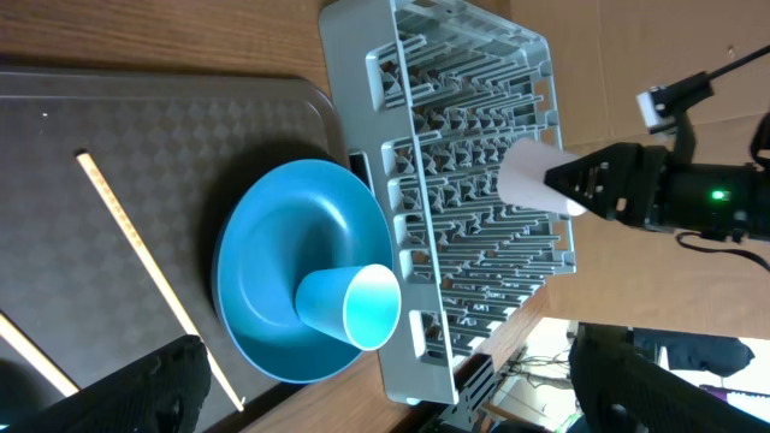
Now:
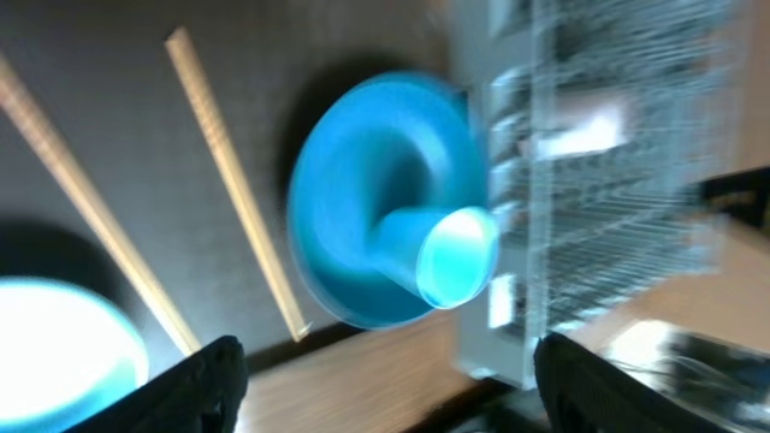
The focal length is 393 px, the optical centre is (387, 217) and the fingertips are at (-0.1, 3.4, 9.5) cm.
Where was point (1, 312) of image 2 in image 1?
out of view
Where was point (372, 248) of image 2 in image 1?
[298, 308]
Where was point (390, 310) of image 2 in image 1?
[324, 362]
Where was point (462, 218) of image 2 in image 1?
[376, 266]
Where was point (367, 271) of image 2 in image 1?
[299, 329]
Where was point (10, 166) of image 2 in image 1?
out of view
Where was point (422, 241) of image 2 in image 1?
[345, 292]
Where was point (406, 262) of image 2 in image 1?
[332, 314]
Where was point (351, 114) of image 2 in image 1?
[264, 197]
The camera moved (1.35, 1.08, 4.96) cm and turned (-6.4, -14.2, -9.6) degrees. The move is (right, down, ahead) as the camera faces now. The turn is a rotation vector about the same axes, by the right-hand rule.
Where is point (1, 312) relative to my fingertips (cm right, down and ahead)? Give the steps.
Same point in image 1: out of view, so can't triangulate
Depth by eye ≈ 21.5 cm
Right of the camera ≈ -21.4 cm
Down from the camera ≈ 5.3 cm
Offset = (right, down, depth) - fingertips = (-21.4, 5.3, 21.5) - (-0.1, 3.4, 9.5) = (-21.3, 1.9, 12.0) cm
Would the fingertips close on that exact spot? no
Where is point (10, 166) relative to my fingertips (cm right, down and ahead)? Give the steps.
Same point in image 1: out of view, so can't triangulate
Depth by eye ≈ 21.0 cm
Right of the camera ≈ -20.5 cm
Down from the camera ≈ -2.7 cm
Offset = (right, down, depth) - fingertips = (-20.5, -2.7, 21.0) - (-0.1, 3.4, 9.5) = (-20.4, -6.1, 11.5) cm
Would the fingertips close on that exact spot? no
